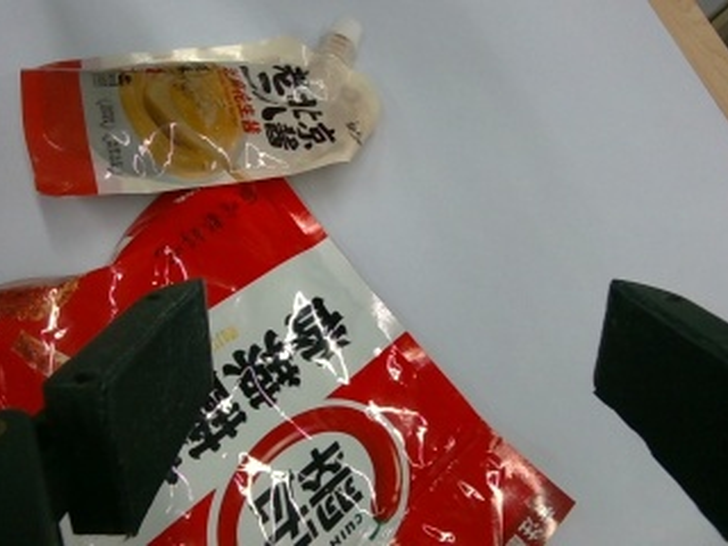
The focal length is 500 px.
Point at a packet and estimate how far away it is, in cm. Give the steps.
Pixel: (183, 119)
Endpoints: (25, 140), (372, 88)
Size in the image = sqrt((372 - 25)**2 + (140 - 88)**2) = 351 px
Physical size ~ 16.0 cm
Distance = focal length * physical size / size in the image = 500 * 16.0 / 351 = 22.8 cm
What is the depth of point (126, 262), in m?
0.187
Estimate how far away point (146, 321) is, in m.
0.078
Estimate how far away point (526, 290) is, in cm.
25.9
